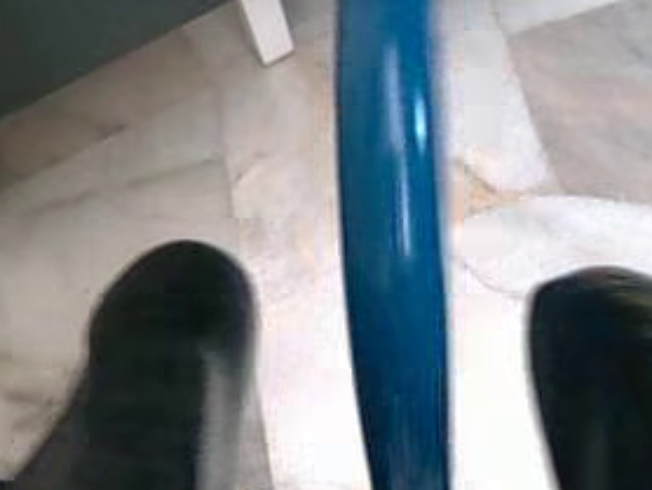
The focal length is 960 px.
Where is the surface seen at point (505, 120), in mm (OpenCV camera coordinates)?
(180, -124, 952)

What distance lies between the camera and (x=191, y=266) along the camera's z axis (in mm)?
110

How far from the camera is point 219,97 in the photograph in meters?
1.027

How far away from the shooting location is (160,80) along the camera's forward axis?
105.2 centimetres

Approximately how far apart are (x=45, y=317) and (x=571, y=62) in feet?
1.924

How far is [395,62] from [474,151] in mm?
858

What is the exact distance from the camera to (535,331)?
0.109 meters

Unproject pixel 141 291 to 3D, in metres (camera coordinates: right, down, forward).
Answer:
(-0.020, 0.005, 0.104)

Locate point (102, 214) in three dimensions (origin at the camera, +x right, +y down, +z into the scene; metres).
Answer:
(-0.230, -0.031, 0.983)

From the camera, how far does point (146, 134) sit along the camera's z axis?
1021 mm

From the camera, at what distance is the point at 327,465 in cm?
82.6

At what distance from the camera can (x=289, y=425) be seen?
2.780ft

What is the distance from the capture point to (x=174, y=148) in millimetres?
1004

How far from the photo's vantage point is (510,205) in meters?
0.910
